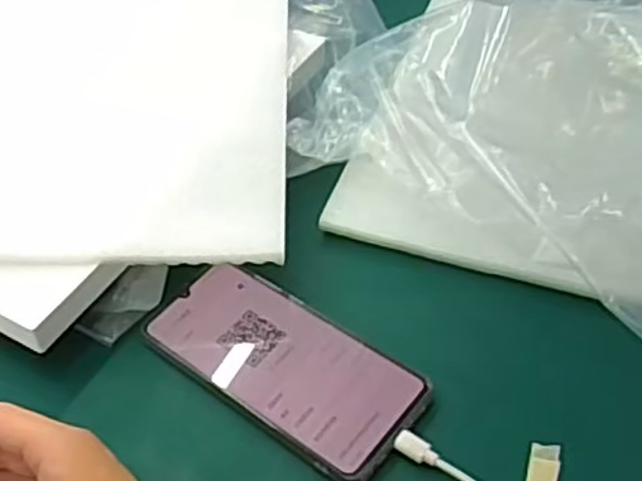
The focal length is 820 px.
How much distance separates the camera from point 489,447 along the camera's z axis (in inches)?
15.94

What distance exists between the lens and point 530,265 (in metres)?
0.462

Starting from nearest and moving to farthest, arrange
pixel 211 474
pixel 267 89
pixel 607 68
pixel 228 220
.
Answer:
pixel 211 474
pixel 228 220
pixel 267 89
pixel 607 68

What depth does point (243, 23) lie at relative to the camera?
1.825 ft

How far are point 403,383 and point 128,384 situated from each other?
14.6 cm

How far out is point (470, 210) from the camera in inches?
18.67

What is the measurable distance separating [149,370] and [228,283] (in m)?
0.069

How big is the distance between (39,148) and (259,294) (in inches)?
6.40

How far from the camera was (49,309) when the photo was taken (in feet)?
1.350

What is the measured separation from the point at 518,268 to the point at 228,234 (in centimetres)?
16.1

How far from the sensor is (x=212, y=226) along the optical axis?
1.470 ft

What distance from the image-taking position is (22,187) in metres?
0.464

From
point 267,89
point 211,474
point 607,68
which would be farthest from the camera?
point 607,68

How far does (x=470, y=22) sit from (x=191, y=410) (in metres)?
0.327

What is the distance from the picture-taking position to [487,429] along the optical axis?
0.411 meters

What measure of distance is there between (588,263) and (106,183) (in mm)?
263

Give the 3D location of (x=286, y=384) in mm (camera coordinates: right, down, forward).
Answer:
(-19, 75, 424)

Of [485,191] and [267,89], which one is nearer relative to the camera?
[485,191]

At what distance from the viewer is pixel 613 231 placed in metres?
0.415

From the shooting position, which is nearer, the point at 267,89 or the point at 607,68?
the point at 267,89

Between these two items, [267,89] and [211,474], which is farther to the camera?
[267,89]

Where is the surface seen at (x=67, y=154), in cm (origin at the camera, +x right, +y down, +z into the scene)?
(-15.4, -5.2, 48.3)

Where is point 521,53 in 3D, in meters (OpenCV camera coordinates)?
(0.132, -0.125, 0.569)
